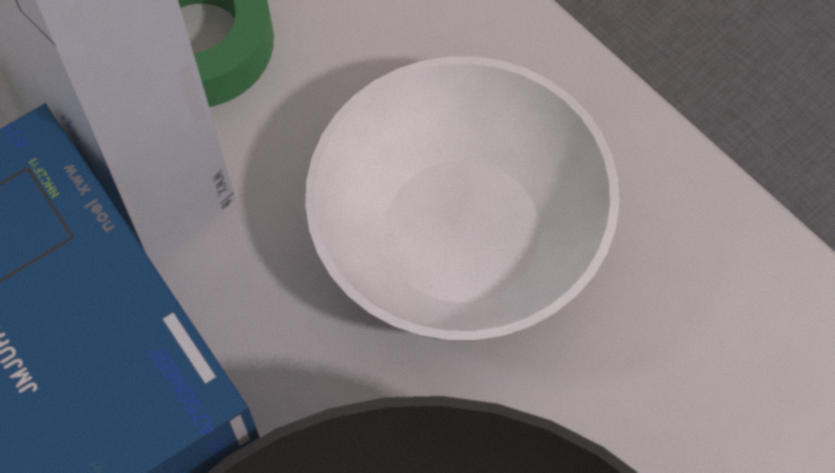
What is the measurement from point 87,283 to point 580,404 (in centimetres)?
16.9

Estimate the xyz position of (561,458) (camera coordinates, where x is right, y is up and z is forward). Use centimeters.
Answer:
(4.1, -6.4, 47.8)

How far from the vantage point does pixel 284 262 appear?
0.57 meters

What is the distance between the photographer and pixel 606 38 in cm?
158.3

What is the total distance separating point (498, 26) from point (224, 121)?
105 millimetres

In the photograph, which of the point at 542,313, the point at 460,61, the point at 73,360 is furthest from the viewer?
the point at 460,61

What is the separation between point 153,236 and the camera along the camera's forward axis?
1.809ft

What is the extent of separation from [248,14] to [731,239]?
185 mm

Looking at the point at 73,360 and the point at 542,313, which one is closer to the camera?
the point at 73,360

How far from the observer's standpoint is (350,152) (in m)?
0.56

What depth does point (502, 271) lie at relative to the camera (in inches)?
22.12

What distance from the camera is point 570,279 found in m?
0.54

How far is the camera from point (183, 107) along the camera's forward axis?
506 millimetres

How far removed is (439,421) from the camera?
18.92 inches

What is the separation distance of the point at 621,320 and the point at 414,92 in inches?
4.10

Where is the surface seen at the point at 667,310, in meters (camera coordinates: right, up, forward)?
(0.084, -0.025, 0.559)

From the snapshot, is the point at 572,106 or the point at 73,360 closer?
the point at 73,360

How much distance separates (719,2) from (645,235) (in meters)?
1.07

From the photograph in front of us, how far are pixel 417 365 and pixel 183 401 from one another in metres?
0.11

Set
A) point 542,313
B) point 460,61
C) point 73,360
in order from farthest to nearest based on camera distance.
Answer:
point 460,61, point 542,313, point 73,360

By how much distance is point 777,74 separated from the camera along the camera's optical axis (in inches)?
61.53

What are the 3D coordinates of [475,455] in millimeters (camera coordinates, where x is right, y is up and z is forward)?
(17, -65, 492)
